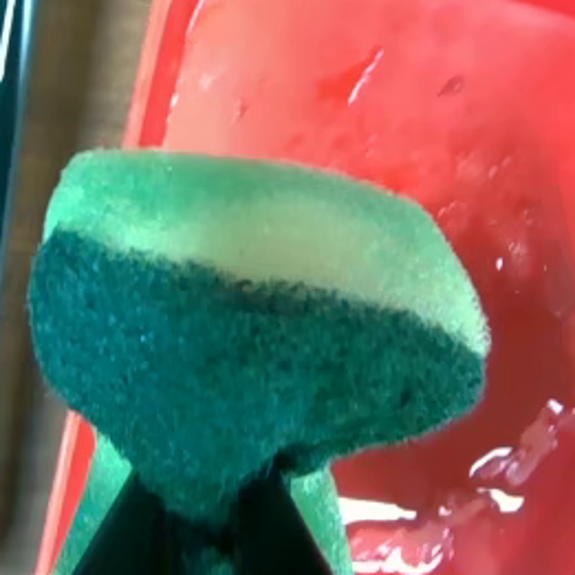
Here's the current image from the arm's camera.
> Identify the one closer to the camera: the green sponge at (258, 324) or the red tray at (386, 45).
The green sponge
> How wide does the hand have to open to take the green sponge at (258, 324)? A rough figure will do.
0.05 m
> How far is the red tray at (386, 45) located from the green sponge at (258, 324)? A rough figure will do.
0.18 m
